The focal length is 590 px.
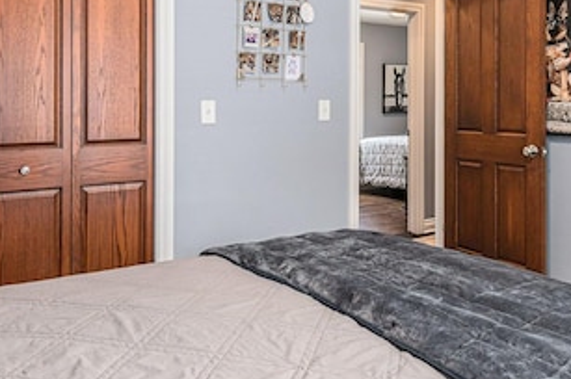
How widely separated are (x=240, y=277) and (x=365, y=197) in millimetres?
5767

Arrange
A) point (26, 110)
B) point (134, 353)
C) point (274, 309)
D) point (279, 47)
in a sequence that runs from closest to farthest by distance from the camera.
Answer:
point (134, 353)
point (274, 309)
point (26, 110)
point (279, 47)

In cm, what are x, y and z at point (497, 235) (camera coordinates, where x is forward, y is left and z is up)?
(349, -125, -26)

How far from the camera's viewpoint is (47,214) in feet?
8.81

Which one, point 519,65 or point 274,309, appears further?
point 519,65

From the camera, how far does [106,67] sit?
107 inches

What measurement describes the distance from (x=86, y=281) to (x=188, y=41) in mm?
1584

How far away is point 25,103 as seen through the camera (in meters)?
2.57

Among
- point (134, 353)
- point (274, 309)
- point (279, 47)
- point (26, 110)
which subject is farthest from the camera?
point (279, 47)

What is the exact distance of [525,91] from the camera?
10.4 feet

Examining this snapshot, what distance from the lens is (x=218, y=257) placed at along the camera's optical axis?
188 cm

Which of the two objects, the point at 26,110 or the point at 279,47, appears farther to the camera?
the point at 279,47

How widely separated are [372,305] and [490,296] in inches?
10.4

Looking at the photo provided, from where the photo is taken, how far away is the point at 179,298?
4.74ft

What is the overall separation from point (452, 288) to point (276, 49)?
2.06 m

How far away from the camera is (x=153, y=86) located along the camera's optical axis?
111 inches

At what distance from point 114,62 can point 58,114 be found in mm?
342

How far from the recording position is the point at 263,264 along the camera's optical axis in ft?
5.60

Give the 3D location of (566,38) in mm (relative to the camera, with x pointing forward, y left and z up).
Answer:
(3134, -1562, 841)

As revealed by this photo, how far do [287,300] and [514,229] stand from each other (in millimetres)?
2325

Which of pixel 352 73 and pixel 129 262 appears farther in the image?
pixel 352 73

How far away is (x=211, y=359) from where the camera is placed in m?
1.10

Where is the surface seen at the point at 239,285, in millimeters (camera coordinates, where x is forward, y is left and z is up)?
(1559, 116, -237)
